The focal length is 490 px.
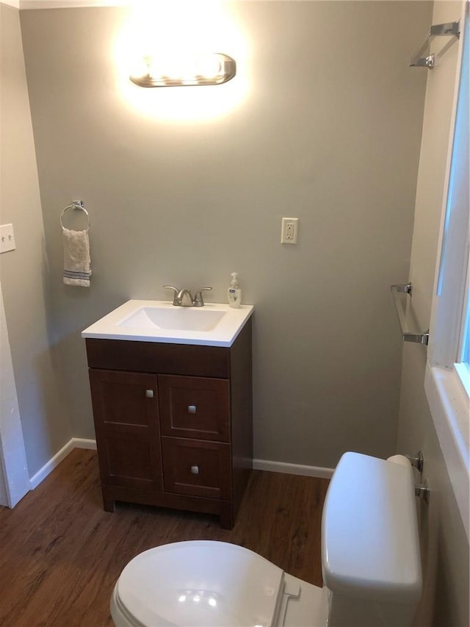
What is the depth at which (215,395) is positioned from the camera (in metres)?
1.92

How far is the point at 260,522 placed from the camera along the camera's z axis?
2137 millimetres

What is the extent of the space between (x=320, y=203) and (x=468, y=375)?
1.08m

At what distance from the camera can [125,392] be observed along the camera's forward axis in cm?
202

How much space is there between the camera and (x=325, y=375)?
7.42ft

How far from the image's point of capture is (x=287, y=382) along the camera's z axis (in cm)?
231

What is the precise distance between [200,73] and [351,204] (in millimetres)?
791

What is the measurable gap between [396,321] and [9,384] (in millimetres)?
1702

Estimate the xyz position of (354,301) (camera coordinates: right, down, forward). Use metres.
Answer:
(0.51, -0.05, 2.13)

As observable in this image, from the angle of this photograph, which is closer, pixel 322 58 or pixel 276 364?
pixel 322 58

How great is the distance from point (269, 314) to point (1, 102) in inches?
56.5

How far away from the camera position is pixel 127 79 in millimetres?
2070

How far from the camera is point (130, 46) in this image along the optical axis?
2027 mm

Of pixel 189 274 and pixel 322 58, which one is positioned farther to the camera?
pixel 189 274

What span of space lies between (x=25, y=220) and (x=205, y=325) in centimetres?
95

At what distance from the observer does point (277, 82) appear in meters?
1.96

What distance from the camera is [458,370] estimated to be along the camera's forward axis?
1.22 m

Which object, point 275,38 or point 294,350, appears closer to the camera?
point 275,38

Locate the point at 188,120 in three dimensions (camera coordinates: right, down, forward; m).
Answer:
(-0.20, -0.81, 2.07)

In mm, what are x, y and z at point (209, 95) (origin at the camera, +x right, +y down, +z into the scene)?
(-104, -890, 2021)

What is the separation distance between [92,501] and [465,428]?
5.96 feet
